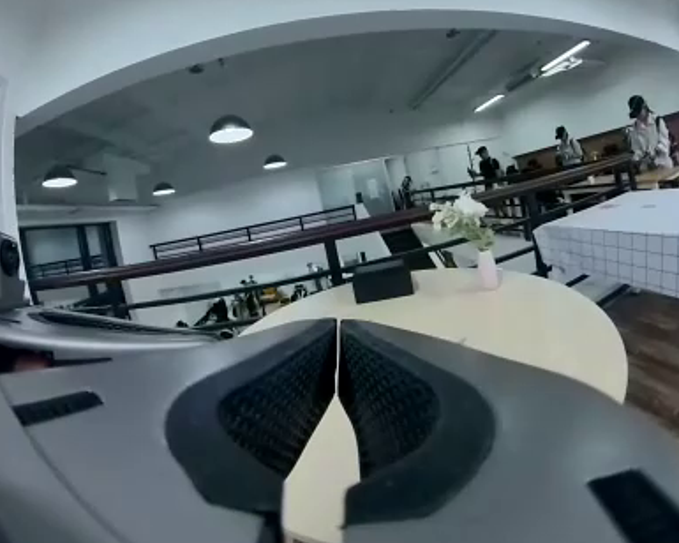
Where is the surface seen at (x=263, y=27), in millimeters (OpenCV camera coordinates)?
(-367, -1091, 863)

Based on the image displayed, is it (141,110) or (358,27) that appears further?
(141,110)

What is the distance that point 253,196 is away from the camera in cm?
499.6

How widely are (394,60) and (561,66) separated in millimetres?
2840

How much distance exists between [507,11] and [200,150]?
5.244 metres

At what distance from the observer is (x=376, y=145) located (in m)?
4.628

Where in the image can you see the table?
(508,327)

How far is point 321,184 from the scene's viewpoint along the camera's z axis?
5.017 m

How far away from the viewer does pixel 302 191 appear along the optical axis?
16.535 feet

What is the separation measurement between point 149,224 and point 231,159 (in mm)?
2381

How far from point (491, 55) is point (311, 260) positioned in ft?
16.286

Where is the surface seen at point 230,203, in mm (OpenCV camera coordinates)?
(-2200, -1276, 4995)

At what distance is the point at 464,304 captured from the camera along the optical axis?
70.5 centimetres

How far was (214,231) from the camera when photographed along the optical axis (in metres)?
5.106

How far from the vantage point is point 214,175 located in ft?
15.148

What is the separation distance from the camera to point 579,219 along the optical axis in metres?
1.019

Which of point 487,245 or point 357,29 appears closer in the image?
point 487,245
